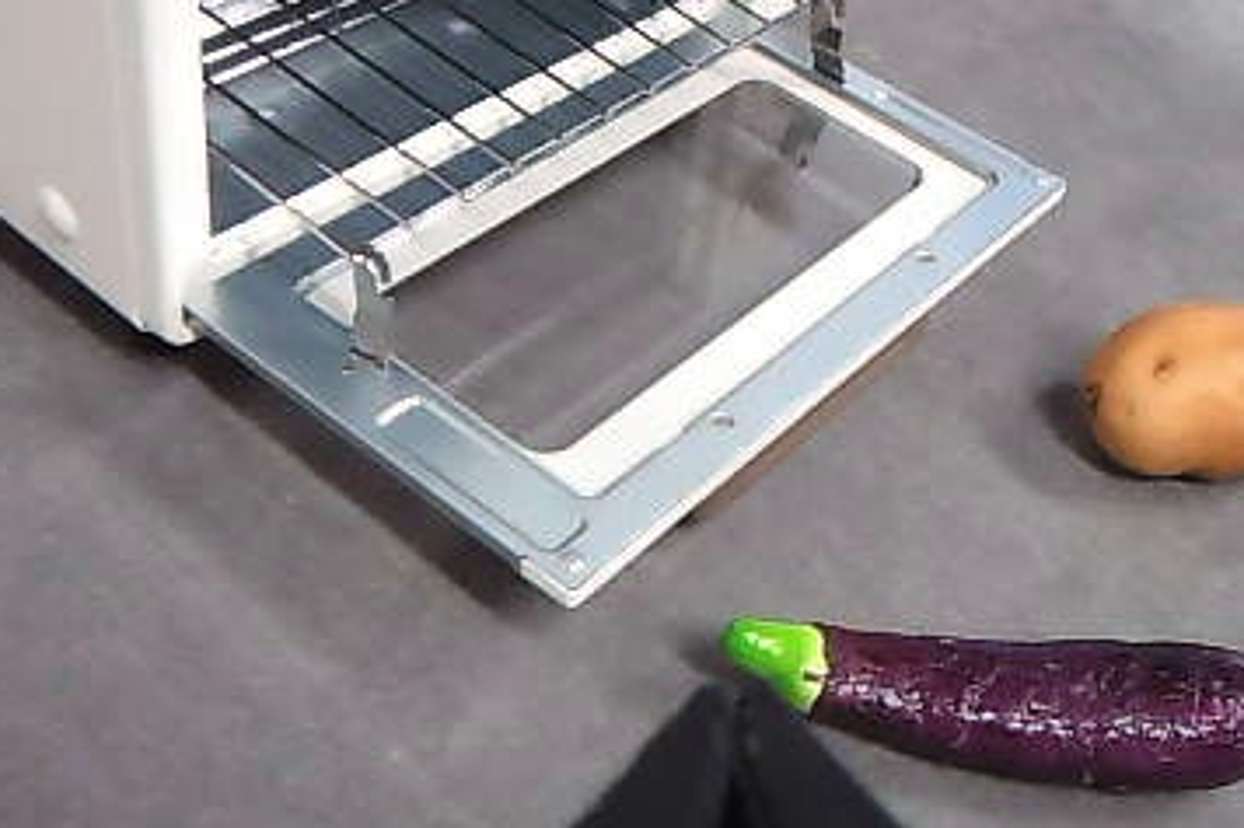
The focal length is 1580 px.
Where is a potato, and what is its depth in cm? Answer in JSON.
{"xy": [1207, 389], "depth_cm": 54.3}
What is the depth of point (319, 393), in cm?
46.7
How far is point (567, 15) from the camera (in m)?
0.671
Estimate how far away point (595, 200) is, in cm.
62.2
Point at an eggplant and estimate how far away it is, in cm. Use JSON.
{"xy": [1091, 714], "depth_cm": 46.0}
